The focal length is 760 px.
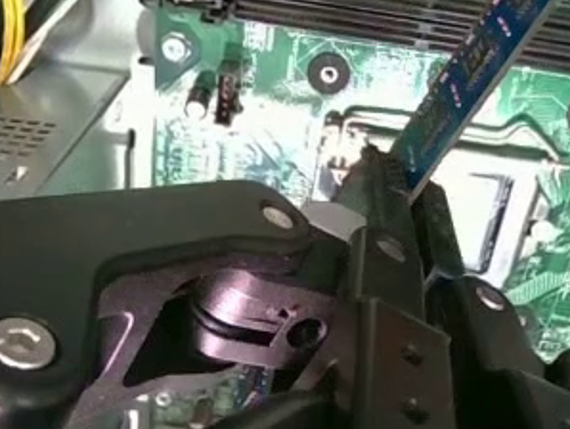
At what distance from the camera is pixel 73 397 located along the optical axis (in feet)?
0.24

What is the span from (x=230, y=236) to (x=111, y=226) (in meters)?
0.02

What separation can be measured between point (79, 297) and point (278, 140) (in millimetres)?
152

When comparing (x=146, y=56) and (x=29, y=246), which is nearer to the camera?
(x=29, y=246)

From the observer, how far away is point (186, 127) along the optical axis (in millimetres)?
231

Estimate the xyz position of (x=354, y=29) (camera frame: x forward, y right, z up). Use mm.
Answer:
(206, 19, 50)

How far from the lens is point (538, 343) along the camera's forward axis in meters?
0.26

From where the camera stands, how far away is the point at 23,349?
0.07 metres

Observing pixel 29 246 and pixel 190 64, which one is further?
pixel 190 64

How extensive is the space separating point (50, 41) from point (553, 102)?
14.9 cm

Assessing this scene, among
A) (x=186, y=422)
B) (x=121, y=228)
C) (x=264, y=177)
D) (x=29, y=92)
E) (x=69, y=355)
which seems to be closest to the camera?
(x=69, y=355)

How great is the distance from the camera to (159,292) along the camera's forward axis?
0.328 ft

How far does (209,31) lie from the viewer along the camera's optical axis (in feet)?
0.71

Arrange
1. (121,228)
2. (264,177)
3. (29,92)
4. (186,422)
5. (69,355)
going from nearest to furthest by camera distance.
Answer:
(69,355) < (121,228) < (29,92) < (264,177) < (186,422)

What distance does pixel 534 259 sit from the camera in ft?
0.79

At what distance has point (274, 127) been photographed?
22.8cm

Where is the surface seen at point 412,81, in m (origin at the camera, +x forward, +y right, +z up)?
(0.217, 0.037, 0.038)

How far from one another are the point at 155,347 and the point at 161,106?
131 mm

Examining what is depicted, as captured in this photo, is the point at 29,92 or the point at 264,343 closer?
the point at 264,343

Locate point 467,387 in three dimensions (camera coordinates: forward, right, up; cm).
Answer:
(10.9, 2.7, -2.6)

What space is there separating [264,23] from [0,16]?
6.8 cm

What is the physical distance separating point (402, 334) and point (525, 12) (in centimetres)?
7.2

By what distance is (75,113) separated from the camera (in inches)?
8.10
